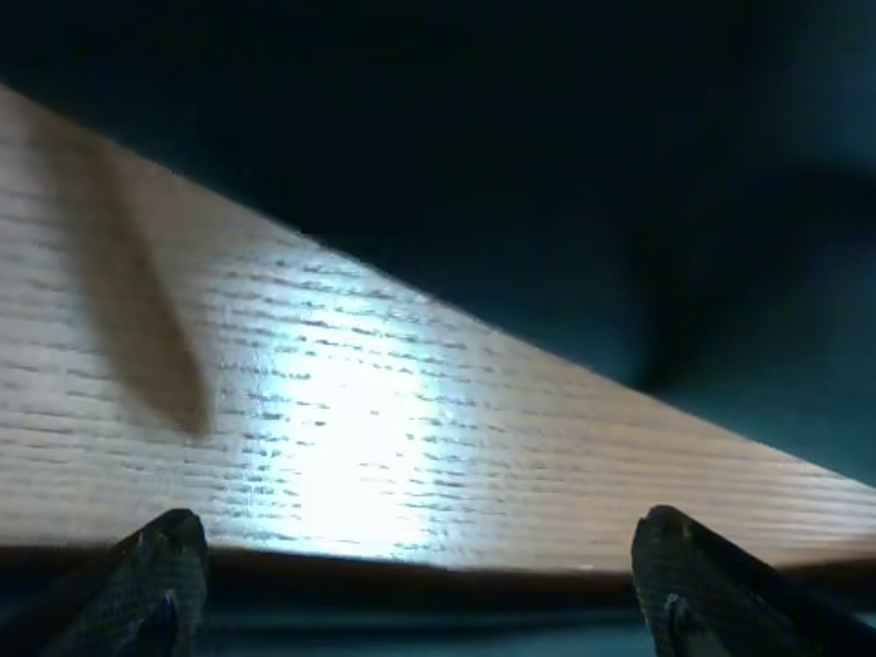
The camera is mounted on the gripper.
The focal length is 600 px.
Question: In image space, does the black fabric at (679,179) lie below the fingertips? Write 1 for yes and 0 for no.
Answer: 0

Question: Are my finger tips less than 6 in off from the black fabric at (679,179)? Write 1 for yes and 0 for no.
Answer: 1

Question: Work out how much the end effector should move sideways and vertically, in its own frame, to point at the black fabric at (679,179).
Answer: 1.7 in right; 2.0 in up

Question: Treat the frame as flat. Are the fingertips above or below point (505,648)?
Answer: above

